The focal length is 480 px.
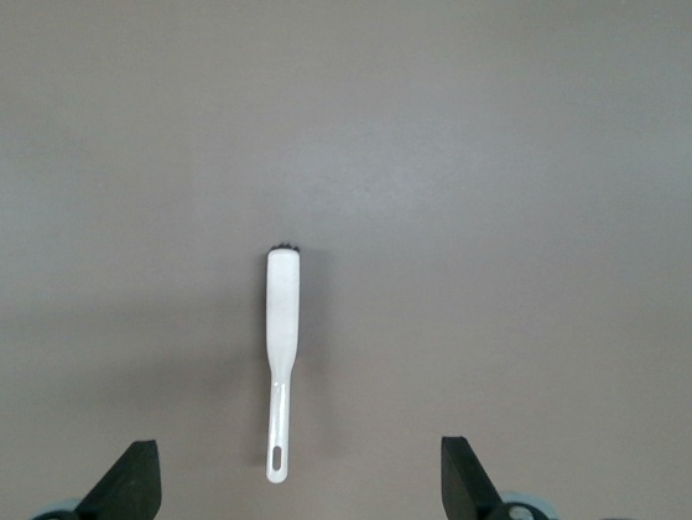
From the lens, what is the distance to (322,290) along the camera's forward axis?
0.626m

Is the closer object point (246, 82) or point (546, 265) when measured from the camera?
point (246, 82)

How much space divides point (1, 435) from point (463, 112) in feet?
2.407

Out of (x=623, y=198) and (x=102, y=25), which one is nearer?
(x=102, y=25)

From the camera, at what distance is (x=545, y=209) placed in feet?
2.112

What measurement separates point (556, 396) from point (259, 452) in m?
0.416

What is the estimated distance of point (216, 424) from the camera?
0.627 metres

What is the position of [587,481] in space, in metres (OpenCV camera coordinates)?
(0.344, 0.315, 0.679)

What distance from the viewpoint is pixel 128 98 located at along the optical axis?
0.586 metres

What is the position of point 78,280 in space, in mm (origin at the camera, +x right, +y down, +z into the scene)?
(-341, 26, 598)

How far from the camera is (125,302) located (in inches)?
23.82

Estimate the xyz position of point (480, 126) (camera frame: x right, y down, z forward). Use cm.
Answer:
(17.4, -17.2, 62.8)

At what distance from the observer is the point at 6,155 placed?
22.77 inches

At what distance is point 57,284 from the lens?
59.5 cm

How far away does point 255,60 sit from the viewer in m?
0.596

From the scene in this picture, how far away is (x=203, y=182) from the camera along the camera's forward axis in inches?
23.70

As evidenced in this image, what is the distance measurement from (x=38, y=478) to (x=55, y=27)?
57.5cm

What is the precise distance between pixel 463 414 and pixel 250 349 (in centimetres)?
30.3

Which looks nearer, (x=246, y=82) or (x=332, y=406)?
(x=246, y=82)

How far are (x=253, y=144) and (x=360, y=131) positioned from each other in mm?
137

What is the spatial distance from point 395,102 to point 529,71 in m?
0.179
